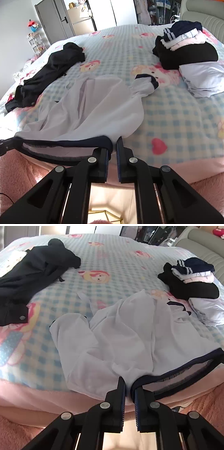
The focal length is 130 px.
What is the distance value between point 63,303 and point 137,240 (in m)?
2.087

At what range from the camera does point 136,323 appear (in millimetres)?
229

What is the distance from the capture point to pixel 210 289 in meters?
0.450

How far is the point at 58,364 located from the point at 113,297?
251 mm

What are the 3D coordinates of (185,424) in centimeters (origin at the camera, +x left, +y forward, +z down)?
(-4.5, 5.6, 5.4)

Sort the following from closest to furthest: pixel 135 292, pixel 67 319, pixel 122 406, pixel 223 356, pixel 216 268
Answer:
pixel 122 406 < pixel 223 356 < pixel 67 319 < pixel 135 292 < pixel 216 268

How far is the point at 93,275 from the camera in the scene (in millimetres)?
447

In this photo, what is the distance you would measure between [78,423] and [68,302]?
30.0cm

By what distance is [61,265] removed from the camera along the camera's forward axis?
41.6 centimetres

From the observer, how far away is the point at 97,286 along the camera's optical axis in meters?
0.397

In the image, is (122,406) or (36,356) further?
(36,356)

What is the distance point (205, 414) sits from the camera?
0.891 ft

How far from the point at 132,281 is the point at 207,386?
0.452 meters

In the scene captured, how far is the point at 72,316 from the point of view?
242 mm

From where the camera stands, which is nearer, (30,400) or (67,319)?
(30,400)

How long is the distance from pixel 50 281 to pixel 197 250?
1317 millimetres

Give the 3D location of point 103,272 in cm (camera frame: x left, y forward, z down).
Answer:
(4.3, 47.7, -27.3)

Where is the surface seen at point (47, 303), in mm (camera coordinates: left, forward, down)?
(168, 289, -90)

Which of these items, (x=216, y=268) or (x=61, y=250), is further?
(x=216, y=268)

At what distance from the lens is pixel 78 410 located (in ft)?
0.597

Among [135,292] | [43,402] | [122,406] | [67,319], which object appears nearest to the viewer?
[122,406]

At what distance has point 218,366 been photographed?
27.8cm

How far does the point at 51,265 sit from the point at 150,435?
94.6 cm
